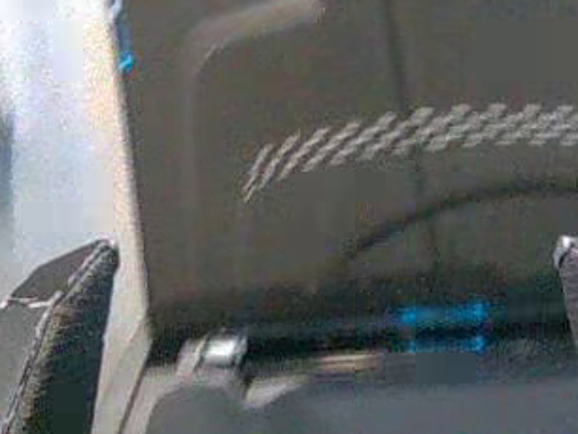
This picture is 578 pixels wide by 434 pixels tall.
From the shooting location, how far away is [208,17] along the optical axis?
1.493 ft

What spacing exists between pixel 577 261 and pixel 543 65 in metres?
0.38

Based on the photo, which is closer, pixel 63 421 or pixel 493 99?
pixel 63 421

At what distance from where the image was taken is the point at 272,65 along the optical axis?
0.46 meters

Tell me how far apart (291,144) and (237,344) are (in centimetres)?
13.0

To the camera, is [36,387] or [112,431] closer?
[36,387]

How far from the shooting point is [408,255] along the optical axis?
1.591ft

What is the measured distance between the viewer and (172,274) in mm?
477

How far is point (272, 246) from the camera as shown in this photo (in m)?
0.48

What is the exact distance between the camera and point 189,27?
45.6 cm

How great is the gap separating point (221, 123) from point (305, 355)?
0.15 meters

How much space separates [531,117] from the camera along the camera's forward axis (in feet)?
1.53

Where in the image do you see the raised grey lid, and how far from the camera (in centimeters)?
(442, 99), 46.4 centimeters

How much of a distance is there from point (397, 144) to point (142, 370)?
0.21 meters

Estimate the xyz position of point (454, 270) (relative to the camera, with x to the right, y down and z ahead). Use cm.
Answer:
(10.2, 3.3, 48.7)

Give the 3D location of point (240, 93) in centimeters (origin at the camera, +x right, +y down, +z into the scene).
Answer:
(-3.0, -7.6, 46.3)

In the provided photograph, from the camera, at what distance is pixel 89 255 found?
101mm

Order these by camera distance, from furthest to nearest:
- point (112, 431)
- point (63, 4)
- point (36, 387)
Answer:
point (63, 4) → point (112, 431) → point (36, 387)
